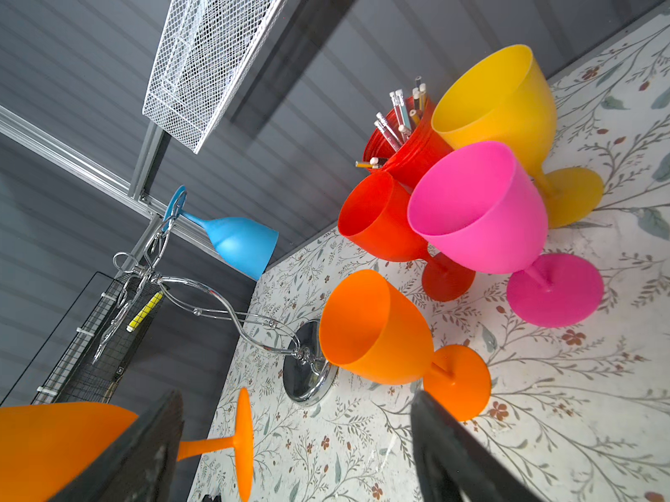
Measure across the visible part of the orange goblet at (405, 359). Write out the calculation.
Physical size ≈ 18.6 cm
Edges: (329, 297), (474, 416)
Size in pixels = √((474 - 329)² + (416 - 297)²) = 188 px
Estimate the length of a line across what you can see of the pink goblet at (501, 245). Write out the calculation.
Physical size ≈ 18.6 cm
Edges: (441, 160), (560, 326)
Size in pixels = √((560 - 441)² + (326 - 160)²) = 204 px
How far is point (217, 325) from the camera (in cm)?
89.0
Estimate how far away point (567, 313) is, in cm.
25.9
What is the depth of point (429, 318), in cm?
37.5
